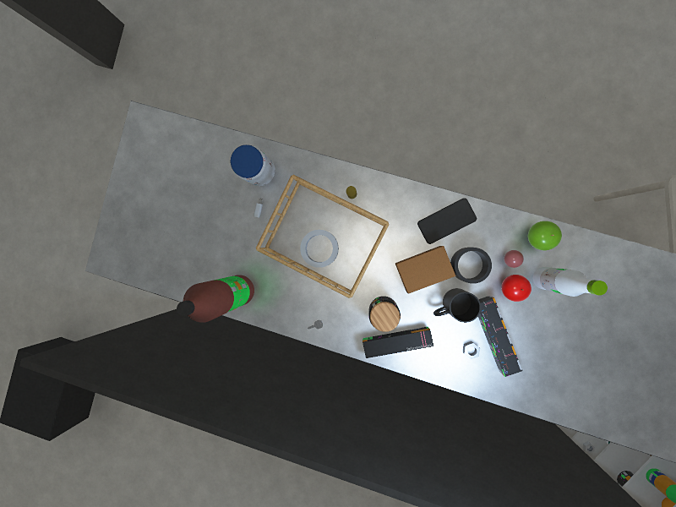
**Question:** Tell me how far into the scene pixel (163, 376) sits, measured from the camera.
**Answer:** 42.8 in.

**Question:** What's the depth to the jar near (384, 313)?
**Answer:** 35.6 in.

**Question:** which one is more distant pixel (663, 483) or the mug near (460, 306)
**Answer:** Pixel (663, 483).

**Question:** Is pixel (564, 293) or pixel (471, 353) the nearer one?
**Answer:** Pixel (564, 293).

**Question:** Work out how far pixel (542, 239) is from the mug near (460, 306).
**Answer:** 10.4 in.

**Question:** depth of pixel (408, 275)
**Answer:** 36.9 in.

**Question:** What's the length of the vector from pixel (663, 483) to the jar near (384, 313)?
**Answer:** 48.0 in.

